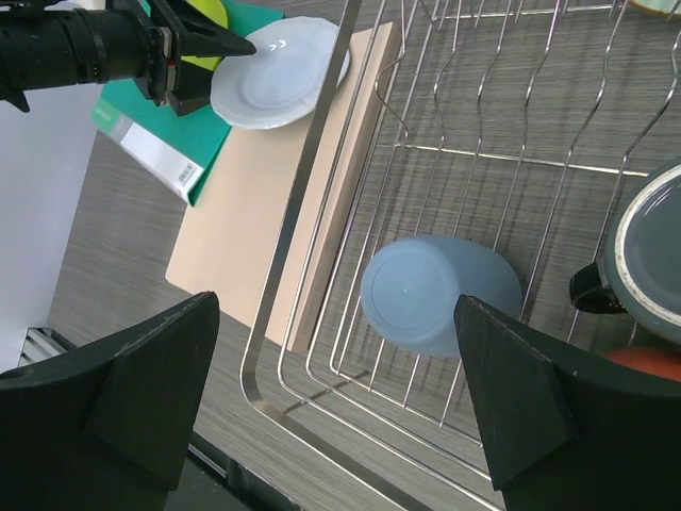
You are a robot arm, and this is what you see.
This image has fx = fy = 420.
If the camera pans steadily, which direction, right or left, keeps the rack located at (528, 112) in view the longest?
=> Right
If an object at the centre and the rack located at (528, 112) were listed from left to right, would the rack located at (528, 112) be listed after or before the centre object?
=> After
